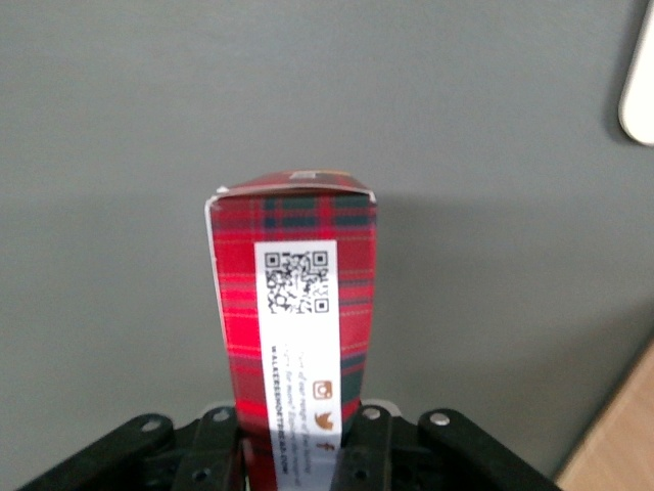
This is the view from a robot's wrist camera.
Farther one, point <226, 244> or point <128, 287>?

point <128, 287>

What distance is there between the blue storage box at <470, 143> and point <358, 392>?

I can't find the blue storage box in this picture.

